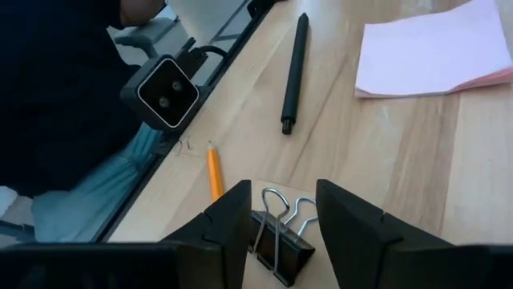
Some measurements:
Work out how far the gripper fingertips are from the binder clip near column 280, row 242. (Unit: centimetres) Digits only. 2.8
